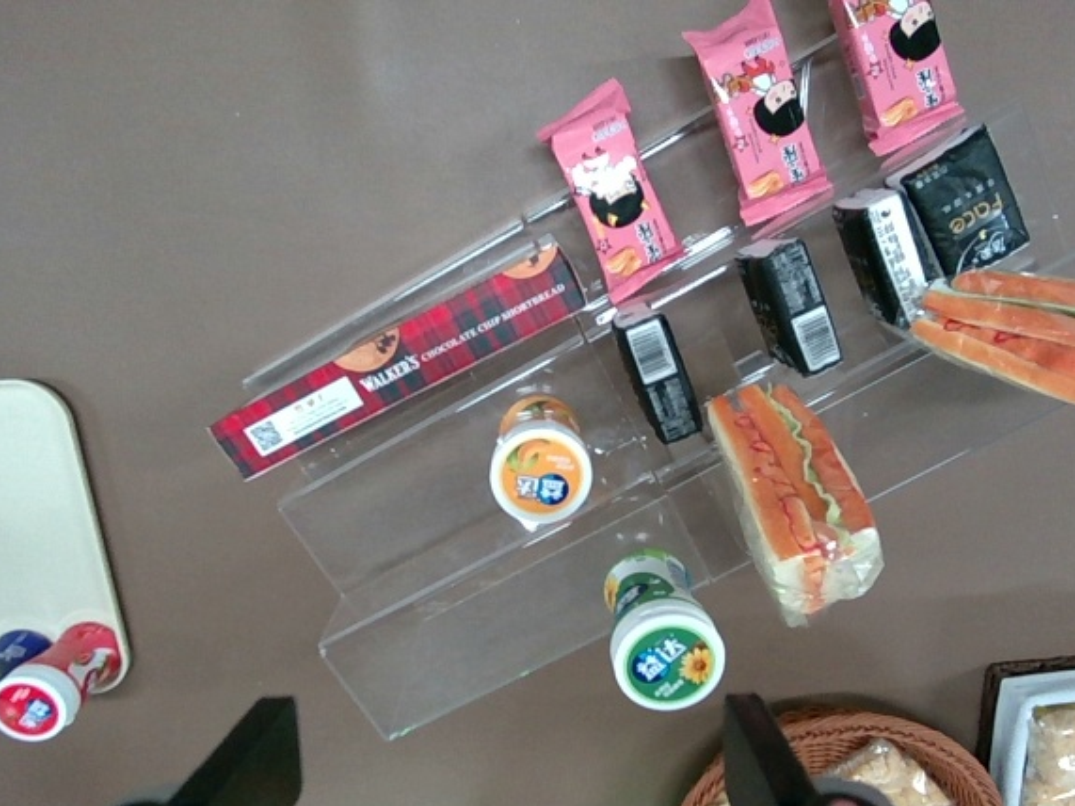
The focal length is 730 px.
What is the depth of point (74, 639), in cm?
58.1
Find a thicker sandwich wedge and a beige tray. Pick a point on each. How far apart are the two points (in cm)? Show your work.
Thicker sandwich wedge: pixel (797, 498), depth ≈ 33.6 cm
Beige tray: pixel (12, 511), depth ≈ 56.5 cm
Difference across the image ≈ 54.3 cm
Depth difference = 56.5 - 33.6 = 22.9 cm
Straight-line distance = sqrt(difference across the image^2 + depth difference^2) = sqrt(54.3^2 + 22.9^2) = 58.9 cm
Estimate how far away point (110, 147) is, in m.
0.494
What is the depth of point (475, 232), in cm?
51.7
